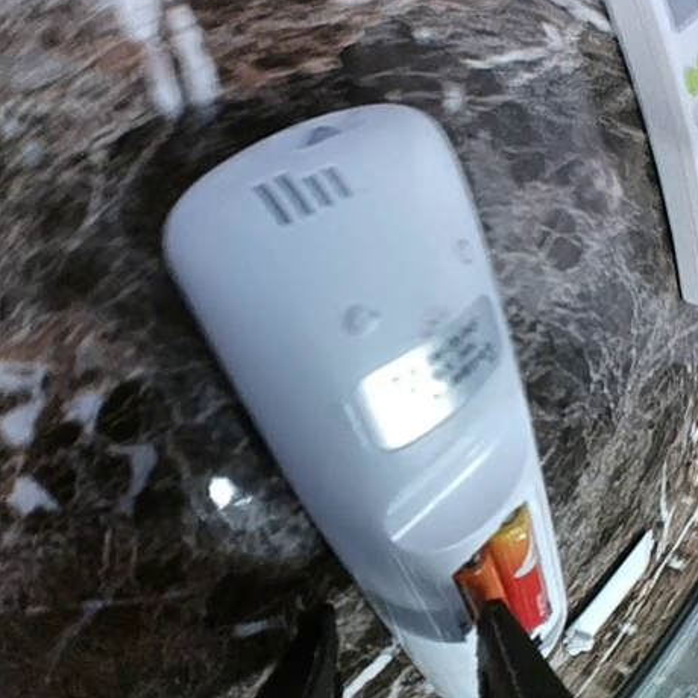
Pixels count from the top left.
The arm sets a ruler down so it separates the red battery at (513, 551) from the white remote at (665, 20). Which side of the ruler is the red battery at (513, 551) on in the image, right or left?
Answer:
Left
If a laser dot intended for the white remote fell on the orange battery at (477, 580), would the dot be off to the left or right of where it should be?
Answer:
Left
If a level laser beam moves upward across the image from its bottom, which of the red battery at (513, 551) or the white remote does it cross first?
Answer:
The red battery
To move the orange battery at (477, 580) toward the middle of the image, do I slide it left or right?
Answer:
Left
